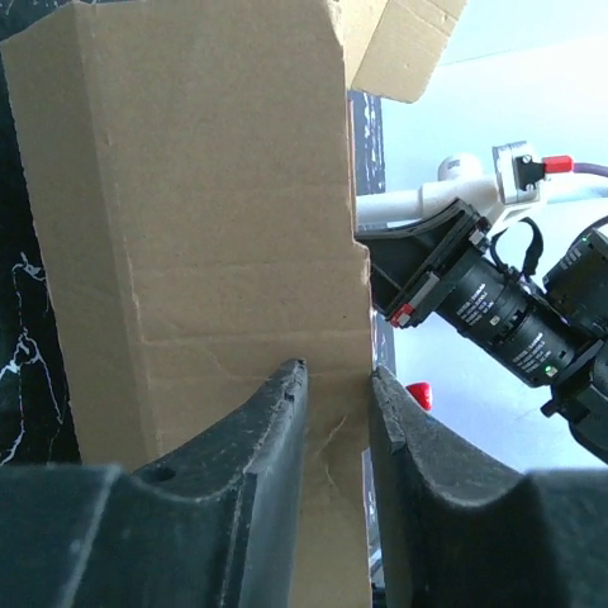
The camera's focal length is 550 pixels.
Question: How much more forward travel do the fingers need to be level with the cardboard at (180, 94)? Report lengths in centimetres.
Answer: 3.6

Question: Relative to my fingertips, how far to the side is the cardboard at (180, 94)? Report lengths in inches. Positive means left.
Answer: +1.4

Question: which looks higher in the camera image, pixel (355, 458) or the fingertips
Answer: the fingertips

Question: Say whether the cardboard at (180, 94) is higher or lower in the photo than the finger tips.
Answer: higher

